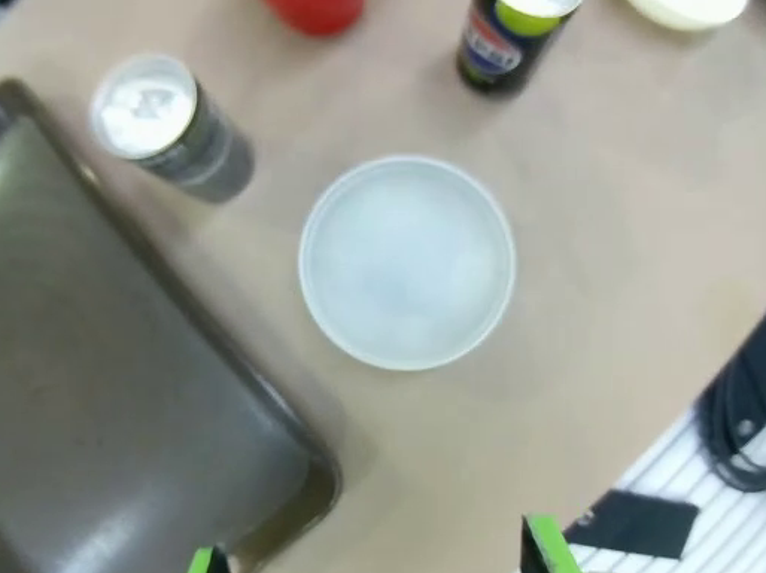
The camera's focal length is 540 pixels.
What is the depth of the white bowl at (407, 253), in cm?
30.6
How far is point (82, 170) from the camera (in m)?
0.314
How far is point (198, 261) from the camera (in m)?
0.324
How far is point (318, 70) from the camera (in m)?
0.319
